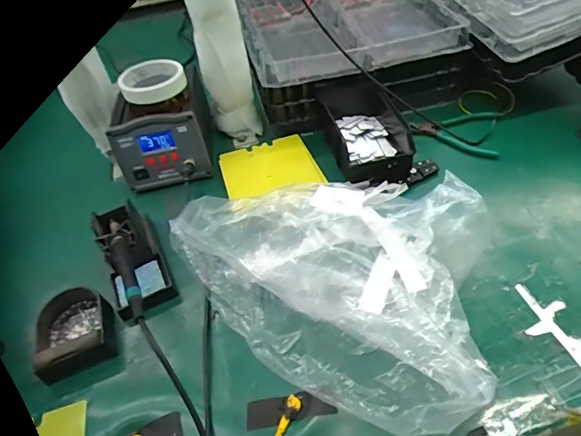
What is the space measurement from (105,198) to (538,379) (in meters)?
0.654

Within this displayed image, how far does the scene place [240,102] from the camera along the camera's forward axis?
0.741m

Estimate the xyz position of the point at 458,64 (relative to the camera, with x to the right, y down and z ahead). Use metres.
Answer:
(0.279, -0.256, 0.718)

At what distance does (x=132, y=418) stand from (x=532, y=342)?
431 mm

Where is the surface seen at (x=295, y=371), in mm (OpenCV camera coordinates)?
(6, 158, 460)

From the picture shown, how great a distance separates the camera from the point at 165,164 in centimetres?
71.6

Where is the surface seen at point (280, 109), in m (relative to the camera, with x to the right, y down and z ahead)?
(-0.016, -0.177, 0.727)

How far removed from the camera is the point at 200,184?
738 mm

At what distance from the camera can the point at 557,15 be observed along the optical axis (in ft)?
1.955

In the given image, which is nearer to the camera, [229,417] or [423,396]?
[423,396]

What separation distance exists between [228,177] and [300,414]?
0.418 metres

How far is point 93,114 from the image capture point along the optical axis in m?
0.898

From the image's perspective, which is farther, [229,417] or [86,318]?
[86,318]

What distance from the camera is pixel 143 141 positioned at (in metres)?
0.716

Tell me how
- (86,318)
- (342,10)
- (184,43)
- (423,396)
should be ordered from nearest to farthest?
(423,396) < (86,318) < (342,10) < (184,43)

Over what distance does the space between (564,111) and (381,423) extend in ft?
2.038

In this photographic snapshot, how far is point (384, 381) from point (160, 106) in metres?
0.514

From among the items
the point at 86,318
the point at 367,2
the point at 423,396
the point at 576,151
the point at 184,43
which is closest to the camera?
the point at 423,396

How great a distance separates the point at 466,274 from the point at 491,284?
31mm

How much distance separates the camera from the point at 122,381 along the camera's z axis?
510 millimetres

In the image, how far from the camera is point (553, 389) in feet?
1.363

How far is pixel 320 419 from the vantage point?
0.429m
